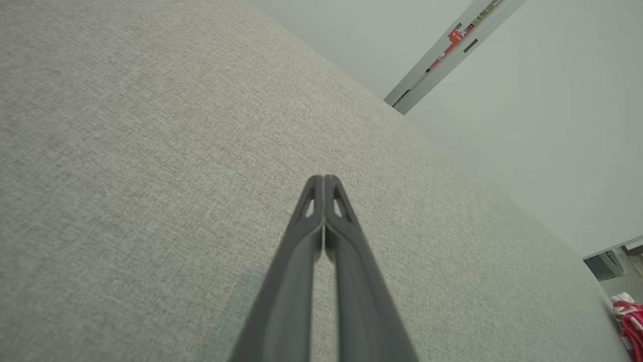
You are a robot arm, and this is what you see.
Answer this for the image: the spot at pixel column 472, row 209 closer to the camera than the spot at pixel column 43, row 21? Write 1 for yes and 0 for no.

0

What's the distance between the spot at pixel column 226, row 257 and the spot at pixel column 177, row 190?

~1.9 inches

In this picture, how far from the camera is the spot at pixel column 316, row 58?

~13.8 inches

